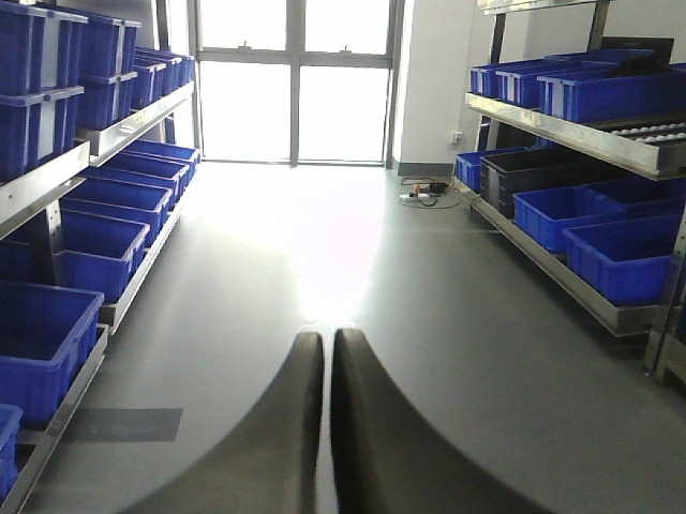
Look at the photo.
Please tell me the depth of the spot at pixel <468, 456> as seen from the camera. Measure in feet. Estimated at 4.6 feet.
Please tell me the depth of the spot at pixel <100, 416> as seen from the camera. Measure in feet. Estimated at 4.8 feet.
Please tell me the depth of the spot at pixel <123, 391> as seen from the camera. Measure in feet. Estimated at 5.2 feet.
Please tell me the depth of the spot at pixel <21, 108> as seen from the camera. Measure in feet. Estimated at 3.2 feet.
